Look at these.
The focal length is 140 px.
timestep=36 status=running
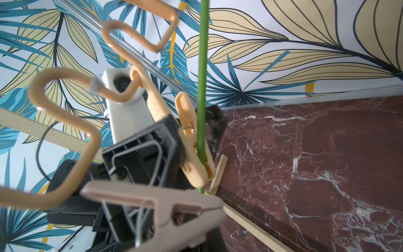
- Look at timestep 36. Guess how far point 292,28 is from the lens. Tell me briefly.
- The camera sees point 292,28 at a depth of 11.1 inches.
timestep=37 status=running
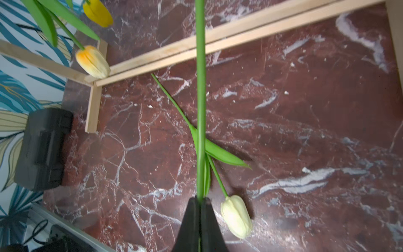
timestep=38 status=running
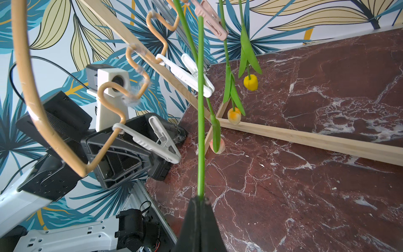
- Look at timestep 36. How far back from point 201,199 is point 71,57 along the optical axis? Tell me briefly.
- Relative to the camera, point 71,57 is deeper than point 201,199 by 18.3 inches.
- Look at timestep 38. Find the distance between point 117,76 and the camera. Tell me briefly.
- The range from the camera to point 117,76 is 7.5 inches.
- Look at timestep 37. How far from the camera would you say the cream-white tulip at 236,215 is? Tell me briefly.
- The camera is separated from the cream-white tulip at 236,215 by 7.2 inches.
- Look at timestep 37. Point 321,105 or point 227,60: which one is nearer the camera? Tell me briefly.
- Out of point 321,105 and point 227,60, closest to the camera is point 321,105.
